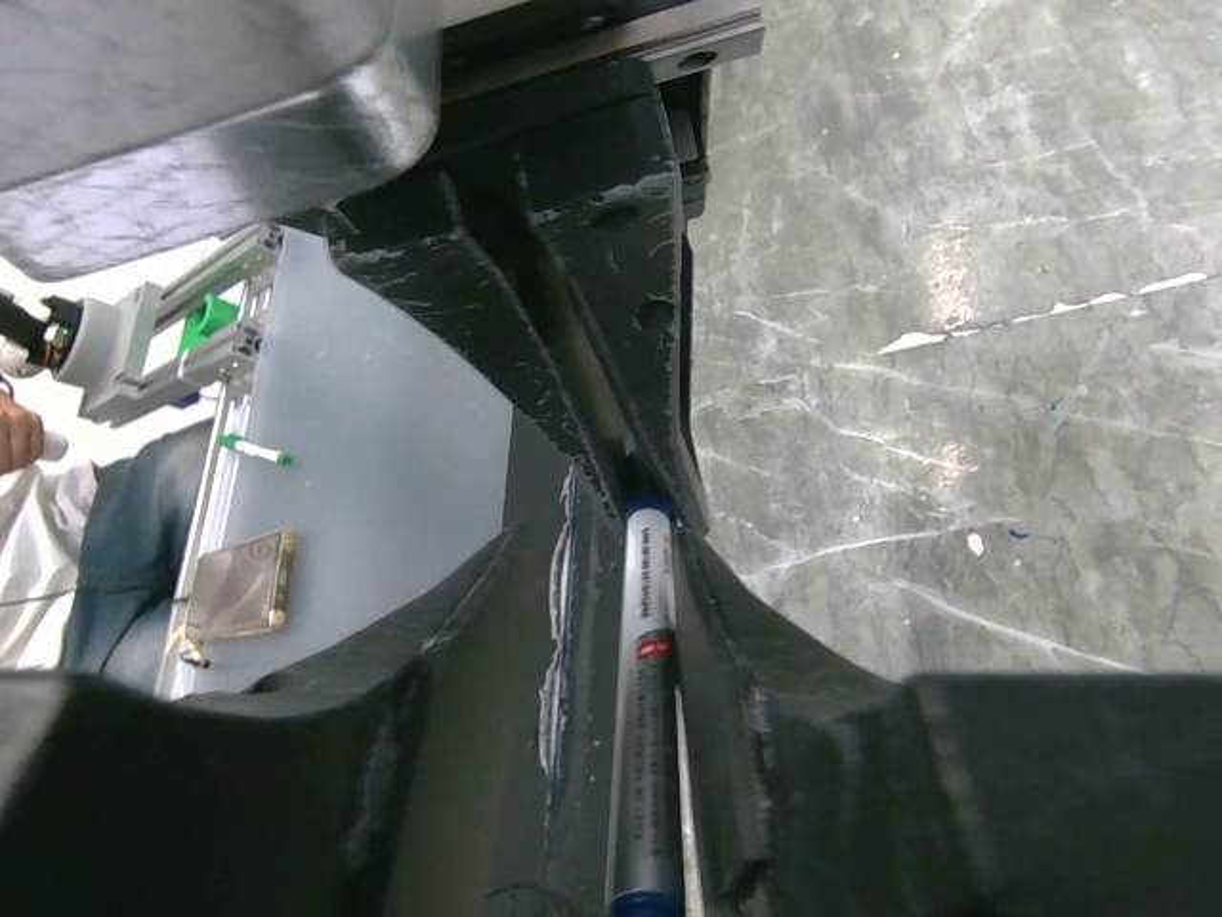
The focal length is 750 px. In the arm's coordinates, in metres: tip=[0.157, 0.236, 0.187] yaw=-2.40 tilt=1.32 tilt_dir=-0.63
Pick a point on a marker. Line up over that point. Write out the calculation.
Marker: at (646, 841)
Where the gripper would land: (641, 560)
Offset right in the image ≈ 0.027 m
Offset up in the image ≈ -0.049 m
Image right, in the arm's axes = (cos(yaw), sin(yaw)) = (cos(-2.40), sin(-2.40)) = (-0.737, -0.675)
Image up, in the arm's axes = (-sin(yaw), cos(yaw)) = (0.675, -0.737)
Move = offset right × image right + offset up × image up = 0.027 × (-0.737, -0.675) + (-0.049) × (0.675, -0.737) = (-0.053, 0.018) m
New position = tip + move = (0.157, 0.236) + (-0.053, 0.018) = (0.104, 0.254) m
Length of the move = √((-0.053)² + 0.018²) = 0.056 m
Lined up already (within 0.02 m)? 0.056 ≥ 0.02, so no
